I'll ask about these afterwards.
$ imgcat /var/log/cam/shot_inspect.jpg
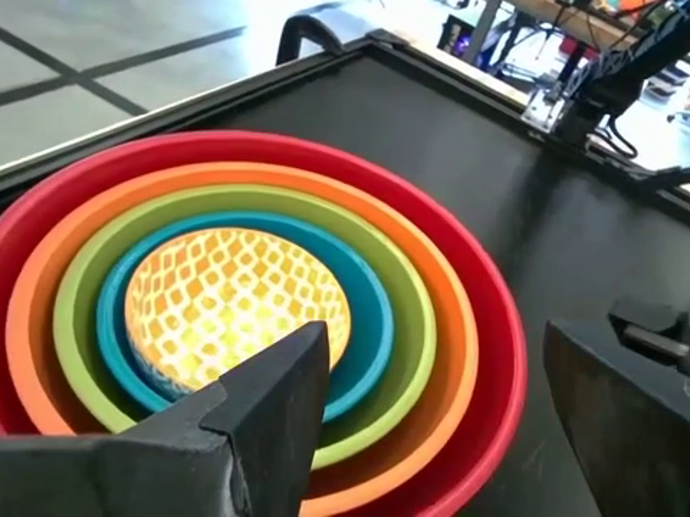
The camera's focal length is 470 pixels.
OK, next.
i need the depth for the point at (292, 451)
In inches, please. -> 3.2
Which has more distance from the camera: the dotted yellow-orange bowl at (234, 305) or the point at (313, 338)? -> dotted yellow-orange bowl at (234, 305)
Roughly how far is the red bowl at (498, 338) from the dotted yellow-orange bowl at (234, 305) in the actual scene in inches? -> 6.0
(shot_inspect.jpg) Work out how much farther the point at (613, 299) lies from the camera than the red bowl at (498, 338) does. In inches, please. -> 9.0
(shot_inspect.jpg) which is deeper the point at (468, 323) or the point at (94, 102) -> point at (94, 102)
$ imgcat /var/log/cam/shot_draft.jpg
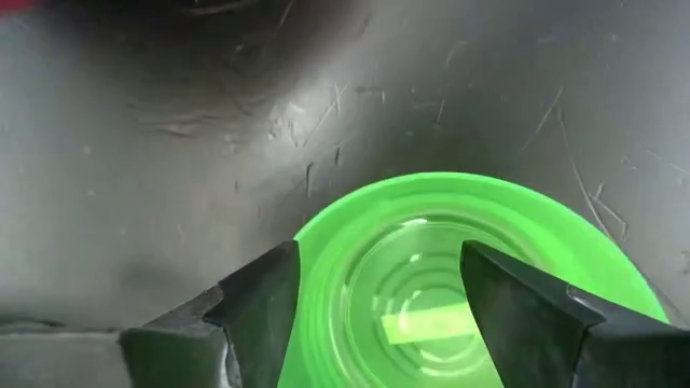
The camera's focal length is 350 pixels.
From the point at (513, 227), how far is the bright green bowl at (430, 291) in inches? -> 1.6
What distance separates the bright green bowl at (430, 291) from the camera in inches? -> 5.6
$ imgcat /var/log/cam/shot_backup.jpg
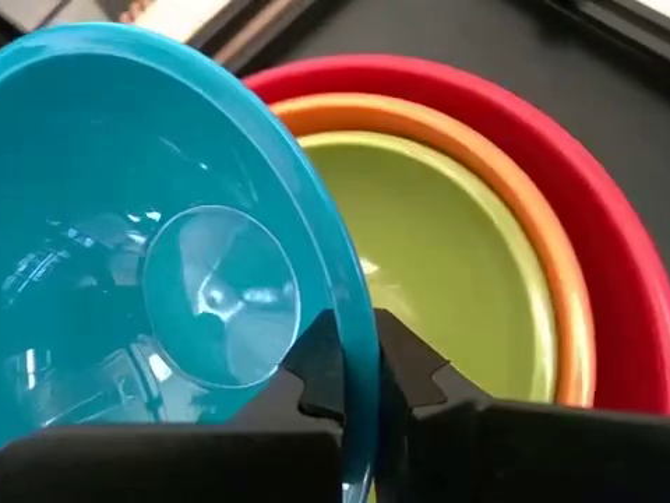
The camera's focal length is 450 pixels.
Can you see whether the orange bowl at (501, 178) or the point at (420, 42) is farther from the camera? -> point at (420, 42)
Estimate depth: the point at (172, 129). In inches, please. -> 4.9
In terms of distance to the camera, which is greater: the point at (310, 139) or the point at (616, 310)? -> point at (310, 139)
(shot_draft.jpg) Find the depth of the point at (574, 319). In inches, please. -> 2.4
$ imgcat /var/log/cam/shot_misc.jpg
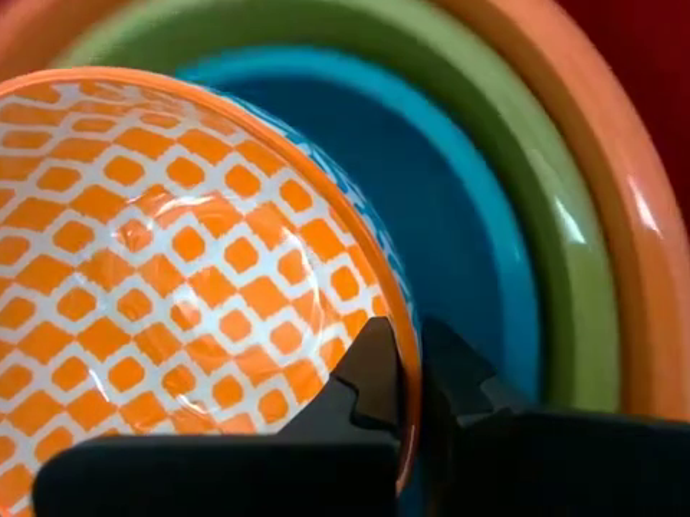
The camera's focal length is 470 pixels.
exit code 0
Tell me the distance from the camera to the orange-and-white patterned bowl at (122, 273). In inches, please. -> 5.6
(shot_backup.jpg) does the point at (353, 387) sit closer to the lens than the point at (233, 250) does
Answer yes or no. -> yes
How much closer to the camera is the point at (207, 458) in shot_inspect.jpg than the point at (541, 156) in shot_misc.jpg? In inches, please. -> 2.3
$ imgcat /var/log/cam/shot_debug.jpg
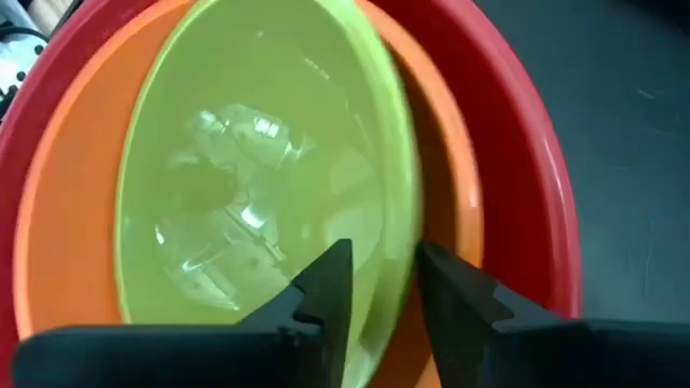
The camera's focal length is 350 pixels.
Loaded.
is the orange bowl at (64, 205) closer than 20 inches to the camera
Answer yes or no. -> yes
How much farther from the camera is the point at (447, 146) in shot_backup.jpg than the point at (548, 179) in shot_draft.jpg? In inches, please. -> 2.7
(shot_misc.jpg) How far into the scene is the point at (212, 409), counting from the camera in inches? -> 5.5
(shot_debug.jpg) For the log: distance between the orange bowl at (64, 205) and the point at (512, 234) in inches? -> 8.4
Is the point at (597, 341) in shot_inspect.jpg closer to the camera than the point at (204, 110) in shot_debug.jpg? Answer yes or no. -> yes
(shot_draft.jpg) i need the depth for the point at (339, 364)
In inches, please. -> 5.7
